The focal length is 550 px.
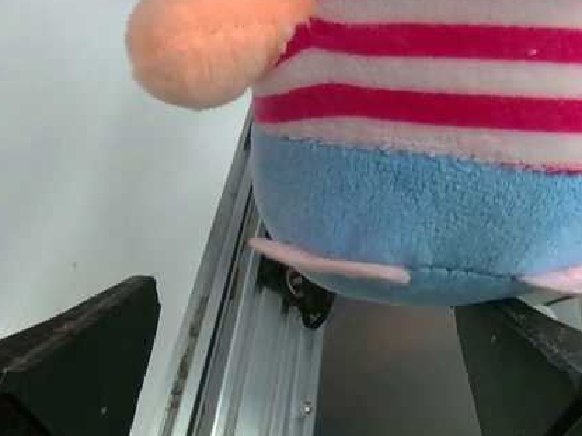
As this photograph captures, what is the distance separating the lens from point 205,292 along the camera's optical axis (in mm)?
392

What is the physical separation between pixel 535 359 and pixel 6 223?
0.947 feet

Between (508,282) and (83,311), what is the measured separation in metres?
0.087

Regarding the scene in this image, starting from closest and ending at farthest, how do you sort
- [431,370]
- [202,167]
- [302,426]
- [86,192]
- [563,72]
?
[563,72], [86,192], [302,426], [202,167], [431,370]

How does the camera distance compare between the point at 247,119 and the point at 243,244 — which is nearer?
the point at 243,244

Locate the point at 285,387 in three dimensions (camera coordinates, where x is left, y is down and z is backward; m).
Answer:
(0.004, 0.126, -0.406)

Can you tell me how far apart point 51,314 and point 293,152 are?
23.9cm

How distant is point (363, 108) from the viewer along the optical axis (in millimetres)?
99

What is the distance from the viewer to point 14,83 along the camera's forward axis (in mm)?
343

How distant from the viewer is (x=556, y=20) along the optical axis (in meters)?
0.089

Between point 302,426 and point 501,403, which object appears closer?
point 501,403

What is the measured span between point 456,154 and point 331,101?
0.081 ft

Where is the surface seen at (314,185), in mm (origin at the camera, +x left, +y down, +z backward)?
(-5, -6, -109)

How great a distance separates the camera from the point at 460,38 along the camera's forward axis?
3.61 inches

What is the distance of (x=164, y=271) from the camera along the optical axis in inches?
14.50

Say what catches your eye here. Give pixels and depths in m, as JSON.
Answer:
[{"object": "doll", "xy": [463, 146], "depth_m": 0.097}]

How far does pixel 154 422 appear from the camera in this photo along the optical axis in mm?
321

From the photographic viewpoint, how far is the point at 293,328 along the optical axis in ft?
1.437
